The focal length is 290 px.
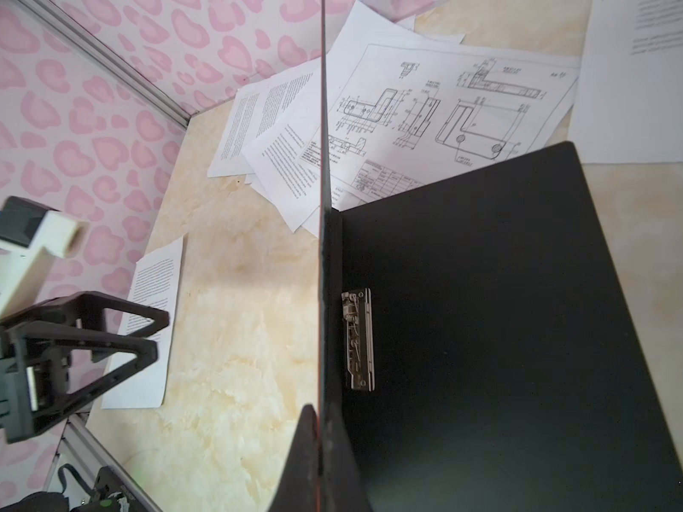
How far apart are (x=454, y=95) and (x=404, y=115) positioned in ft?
0.196

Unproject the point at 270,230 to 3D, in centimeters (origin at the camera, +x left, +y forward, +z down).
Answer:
(11.2, 43.8, -3.6)

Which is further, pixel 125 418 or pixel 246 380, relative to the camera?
pixel 125 418

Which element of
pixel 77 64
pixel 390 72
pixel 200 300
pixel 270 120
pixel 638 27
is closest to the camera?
pixel 638 27

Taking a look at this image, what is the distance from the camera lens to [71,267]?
1.913 ft

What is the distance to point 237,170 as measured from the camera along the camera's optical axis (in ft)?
1.760

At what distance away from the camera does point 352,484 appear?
0.205ft

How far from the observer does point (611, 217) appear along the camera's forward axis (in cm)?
24.6

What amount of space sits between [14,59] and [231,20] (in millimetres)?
430

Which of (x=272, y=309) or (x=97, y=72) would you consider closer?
(x=272, y=309)

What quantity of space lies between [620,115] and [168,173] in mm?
876

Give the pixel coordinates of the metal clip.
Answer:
[358, 339]

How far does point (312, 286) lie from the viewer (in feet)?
1.202

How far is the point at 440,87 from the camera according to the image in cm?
36.3

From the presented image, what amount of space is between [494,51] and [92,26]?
76.3cm

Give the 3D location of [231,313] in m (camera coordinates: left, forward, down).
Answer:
(0.170, 0.426, 0.083)

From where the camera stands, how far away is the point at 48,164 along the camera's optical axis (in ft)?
1.794

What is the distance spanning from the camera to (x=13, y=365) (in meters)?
0.162
